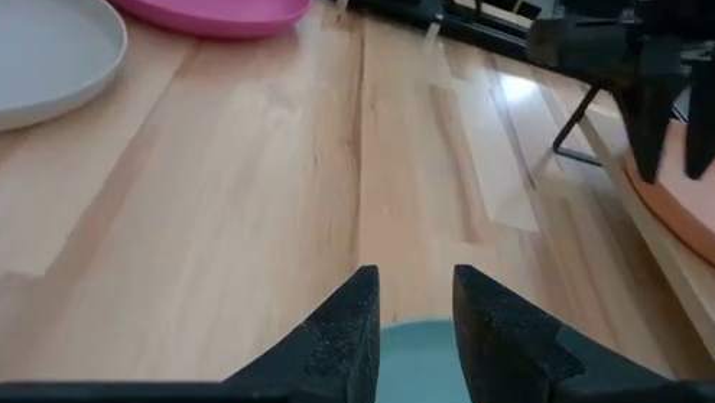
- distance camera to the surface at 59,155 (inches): 10
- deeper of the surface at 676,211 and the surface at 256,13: surface at 256,13
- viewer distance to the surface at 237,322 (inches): 8
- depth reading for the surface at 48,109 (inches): 10
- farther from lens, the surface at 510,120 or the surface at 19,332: surface at 510,120
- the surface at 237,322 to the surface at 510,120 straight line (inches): 13
